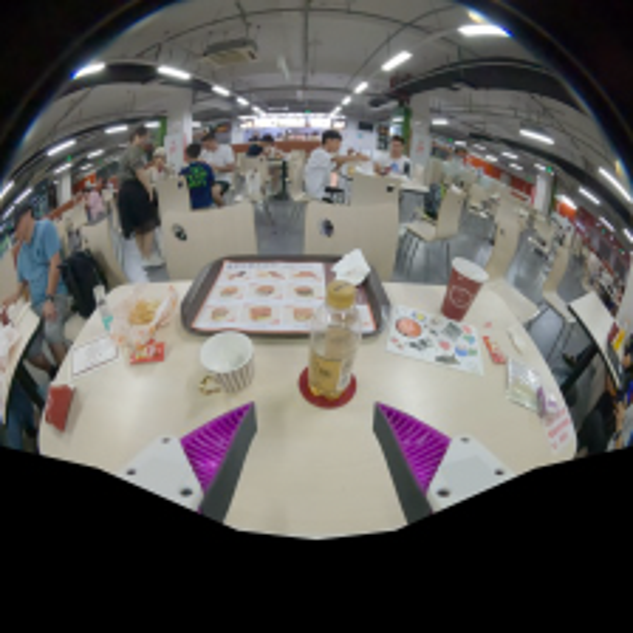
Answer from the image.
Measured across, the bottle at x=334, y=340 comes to 1.9 inches.
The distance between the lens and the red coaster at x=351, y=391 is 14.3 inches.
